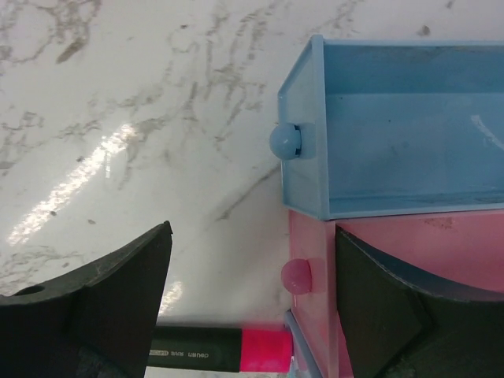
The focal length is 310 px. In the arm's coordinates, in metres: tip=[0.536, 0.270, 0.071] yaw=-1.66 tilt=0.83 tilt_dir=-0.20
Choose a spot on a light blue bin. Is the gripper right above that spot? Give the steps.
Light blue bin: pixel (402, 126)
Going straight down, the gripper lands at: (237, 218)
Error right in the image ~ 0.103 m
Error up in the image ~ 0.058 m
Image right, in the arm's axes = (cos(yaw), sin(yaw)) = (cos(-1.66), sin(-1.66)) = (-0.089, -0.996)
Image up, in the arm's axes = (-sin(yaw), cos(yaw)) = (0.996, -0.089)
Move = error right * image right + error up * image up = 0.103 * (-0.089, -0.996) + 0.058 * (0.996, -0.089) = (0.049, -0.108) m
New position = tip + move = (0.536, 0.270) + (0.049, -0.108) = (0.585, 0.162) m
Length of the move = sqrt(0.049**2 + (-0.108)**2) = 0.119 m
Lined up (within 0.02 m)? 0.119 >= 0.02, so no
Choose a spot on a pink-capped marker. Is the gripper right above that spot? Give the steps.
Pink-capped marker: pixel (220, 350)
Going straight down, the gripper lands at: (237, 218)
Error right in the image ~ -0.012 m
Error up in the image ~ -0.080 m
Image right, in the arm's axes = (cos(yaw), sin(yaw)) = (cos(-1.66), sin(-1.66)) = (-0.089, -0.996)
Image up, in the arm's axes = (-sin(yaw), cos(yaw)) = (0.996, -0.089)
Move = error right * image right + error up * image up = -0.012 * (-0.089, -0.996) + (-0.080) * (0.996, -0.089) = (-0.079, 0.019) m
New position = tip + move = (0.536, 0.270) + (-0.079, 0.019) = (0.457, 0.289) m
Length of the move = sqrt((-0.079)**2 + 0.019**2) = 0.081 m
Lined up (within 0.02 m)? 0.081 >= 0.02, so no
